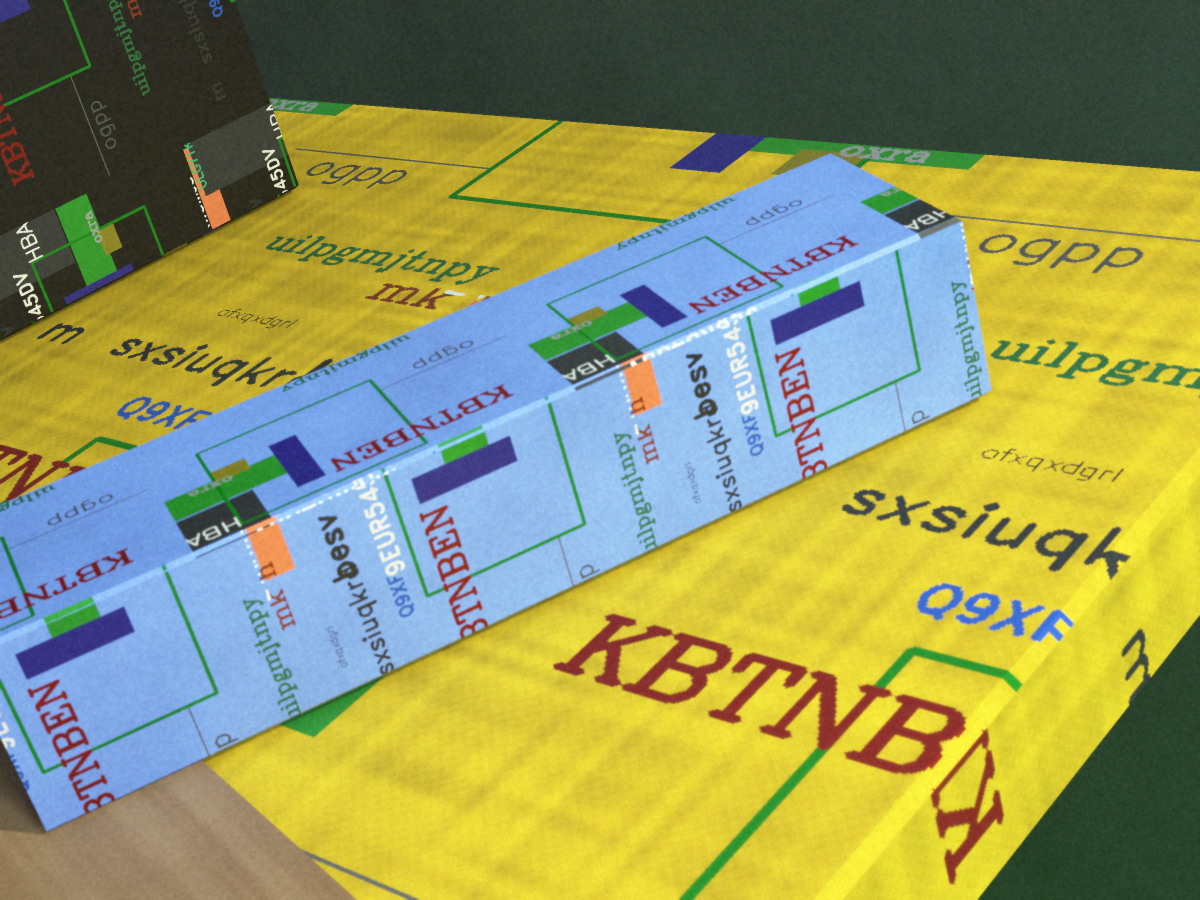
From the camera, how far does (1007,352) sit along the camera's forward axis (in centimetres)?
38.4

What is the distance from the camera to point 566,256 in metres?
0.468

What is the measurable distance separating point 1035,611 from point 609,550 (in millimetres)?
73

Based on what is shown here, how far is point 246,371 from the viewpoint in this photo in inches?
17.99

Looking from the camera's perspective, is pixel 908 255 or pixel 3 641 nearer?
pixel 3 641

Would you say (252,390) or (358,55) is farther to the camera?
(358,55)

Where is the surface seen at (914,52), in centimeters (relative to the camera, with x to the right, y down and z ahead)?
(8.7, -11.0, 58.2)

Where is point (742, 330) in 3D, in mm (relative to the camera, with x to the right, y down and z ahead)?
(23, -20, 344)

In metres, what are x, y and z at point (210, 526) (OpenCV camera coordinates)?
(-0.060, 0.012, 0.325)

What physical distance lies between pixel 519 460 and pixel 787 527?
0.049 m

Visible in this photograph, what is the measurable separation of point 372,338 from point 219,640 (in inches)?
5.55

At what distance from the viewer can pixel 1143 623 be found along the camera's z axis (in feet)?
1.093

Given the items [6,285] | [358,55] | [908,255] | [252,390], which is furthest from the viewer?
[358,55]

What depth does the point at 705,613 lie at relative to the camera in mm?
337

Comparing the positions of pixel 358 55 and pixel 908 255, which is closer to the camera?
pixel 908 255

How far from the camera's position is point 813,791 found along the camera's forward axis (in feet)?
0.963

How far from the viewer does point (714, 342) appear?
0.343 meters

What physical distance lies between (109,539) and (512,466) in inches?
2.54

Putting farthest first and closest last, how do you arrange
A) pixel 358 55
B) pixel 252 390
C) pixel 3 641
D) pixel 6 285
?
1. pixel 358 55
2. pixel 6 285
3. pixel 252 390
4. pixel 3 641

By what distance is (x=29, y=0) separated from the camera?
1.587ft

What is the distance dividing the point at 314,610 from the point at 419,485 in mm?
26

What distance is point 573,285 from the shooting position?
1.205ft

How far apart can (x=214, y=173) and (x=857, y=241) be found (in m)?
0.223
